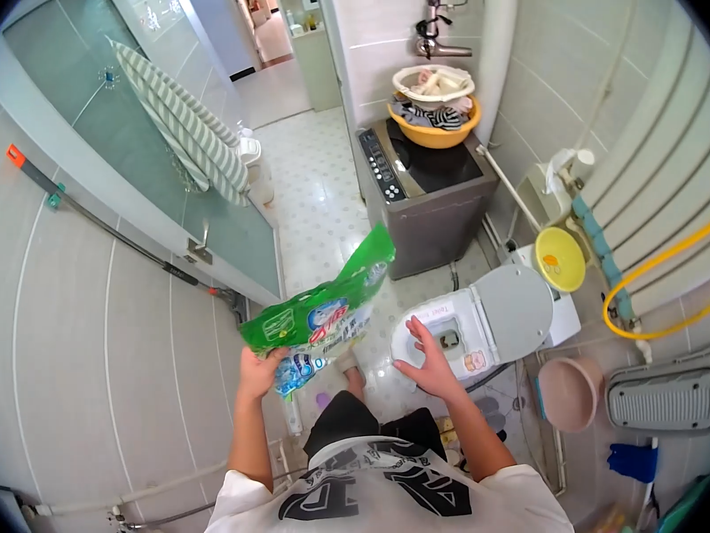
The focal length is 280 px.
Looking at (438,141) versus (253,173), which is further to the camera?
(253,173)

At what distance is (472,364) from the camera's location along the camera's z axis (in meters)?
1.060

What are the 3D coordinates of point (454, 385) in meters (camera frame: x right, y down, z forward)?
(0.176, 0.209, 0.429)

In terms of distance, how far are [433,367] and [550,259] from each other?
0.711 meters

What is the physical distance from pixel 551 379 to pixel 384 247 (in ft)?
3.627

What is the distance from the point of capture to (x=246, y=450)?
0.375 meters

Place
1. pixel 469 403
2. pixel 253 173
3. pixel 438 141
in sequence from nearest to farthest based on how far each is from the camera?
pixel 469 403, pixel 438 141, pixel 253 173

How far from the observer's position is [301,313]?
1.231ft

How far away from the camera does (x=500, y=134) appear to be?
1051 mm

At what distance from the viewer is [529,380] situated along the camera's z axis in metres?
1.318

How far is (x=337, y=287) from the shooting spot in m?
0.356

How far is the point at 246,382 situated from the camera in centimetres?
39.8

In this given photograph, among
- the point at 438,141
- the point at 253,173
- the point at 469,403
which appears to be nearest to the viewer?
the point at 469,403

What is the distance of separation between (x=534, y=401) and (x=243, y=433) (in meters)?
1.630

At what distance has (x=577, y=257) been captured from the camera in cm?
76.4

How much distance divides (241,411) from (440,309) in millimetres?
957

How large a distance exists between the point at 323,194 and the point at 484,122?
1.314 metres

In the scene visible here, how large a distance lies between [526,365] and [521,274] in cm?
86.9

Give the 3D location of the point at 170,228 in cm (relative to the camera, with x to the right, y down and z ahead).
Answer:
(-56.8, -11.6, 70.3)

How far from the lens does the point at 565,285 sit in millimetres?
792

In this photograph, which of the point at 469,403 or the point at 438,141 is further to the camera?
the point at 438,141

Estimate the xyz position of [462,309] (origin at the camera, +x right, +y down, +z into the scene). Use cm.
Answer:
(48.2, 19.3, 115.0)
